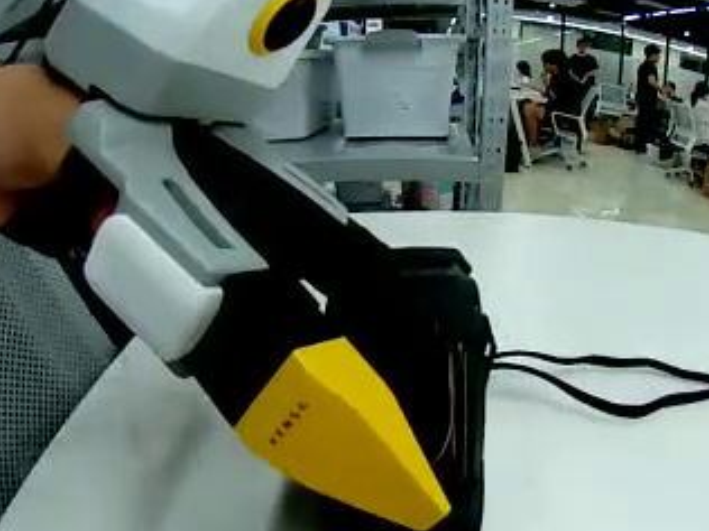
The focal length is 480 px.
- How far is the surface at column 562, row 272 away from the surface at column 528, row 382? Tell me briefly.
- Around 14.2 centimeters.
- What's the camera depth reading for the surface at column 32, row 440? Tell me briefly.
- Depth: 21.6 centimeters.
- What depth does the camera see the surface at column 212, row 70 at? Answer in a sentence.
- The surface at column 212, row 70 sits about 12.4 centimeters away.
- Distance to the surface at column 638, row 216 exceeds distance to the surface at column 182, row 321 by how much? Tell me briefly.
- Just about 276.8 centimeters.
